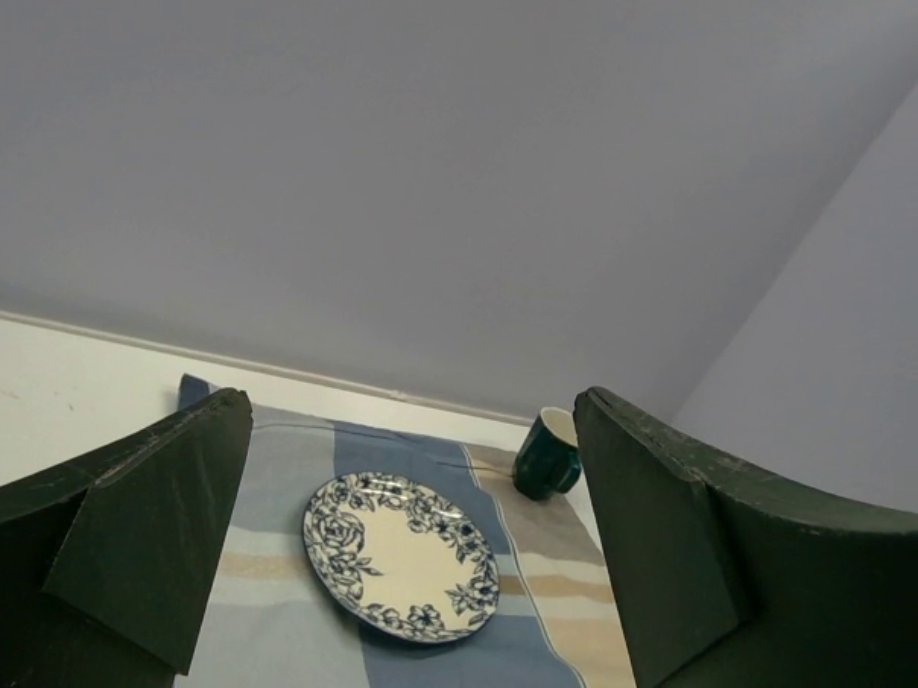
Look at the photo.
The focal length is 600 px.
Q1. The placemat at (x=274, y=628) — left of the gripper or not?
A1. Yes

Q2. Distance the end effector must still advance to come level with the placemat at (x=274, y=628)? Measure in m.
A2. 0.036

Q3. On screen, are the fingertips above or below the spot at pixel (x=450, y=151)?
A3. Below

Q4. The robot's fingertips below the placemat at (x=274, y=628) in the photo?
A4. No

